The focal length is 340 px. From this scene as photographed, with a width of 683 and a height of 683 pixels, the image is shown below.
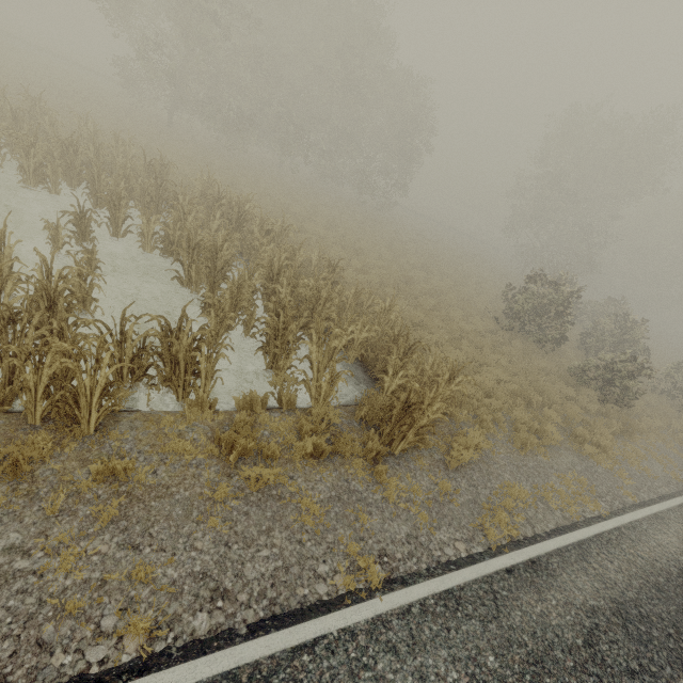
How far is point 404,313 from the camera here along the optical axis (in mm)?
14031

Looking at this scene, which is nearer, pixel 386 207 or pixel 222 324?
pixel 222 324

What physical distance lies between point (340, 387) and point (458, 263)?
24367 millimetres

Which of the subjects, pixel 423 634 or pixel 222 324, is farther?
pixel 222 324

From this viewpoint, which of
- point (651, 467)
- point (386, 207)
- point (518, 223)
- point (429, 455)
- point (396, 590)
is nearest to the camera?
point (396, 590)

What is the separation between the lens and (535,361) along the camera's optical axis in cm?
1513

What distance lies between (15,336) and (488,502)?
8.70m

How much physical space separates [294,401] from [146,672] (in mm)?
4463

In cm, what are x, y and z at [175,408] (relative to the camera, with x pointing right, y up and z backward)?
(-304, -122, -625)

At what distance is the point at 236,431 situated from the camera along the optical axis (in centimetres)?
544

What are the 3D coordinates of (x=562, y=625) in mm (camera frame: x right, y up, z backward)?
(3265, -4193, -5035)

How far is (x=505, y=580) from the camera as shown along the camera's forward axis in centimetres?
534

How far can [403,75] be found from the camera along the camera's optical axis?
93.9ft

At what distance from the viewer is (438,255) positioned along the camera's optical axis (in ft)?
92.7

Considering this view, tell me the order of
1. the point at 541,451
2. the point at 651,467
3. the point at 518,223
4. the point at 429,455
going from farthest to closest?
1. the point at 518,223
2. the point at 651,467
3. the point at 541,451
4. the point at 429,455

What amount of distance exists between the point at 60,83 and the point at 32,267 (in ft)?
85.0

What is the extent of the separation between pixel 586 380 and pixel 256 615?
53.0ft

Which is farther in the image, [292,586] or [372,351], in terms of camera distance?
[372,351]

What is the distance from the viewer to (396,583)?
4.70 meters

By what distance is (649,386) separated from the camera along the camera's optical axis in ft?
64.9

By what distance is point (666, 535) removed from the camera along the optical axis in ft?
26.6
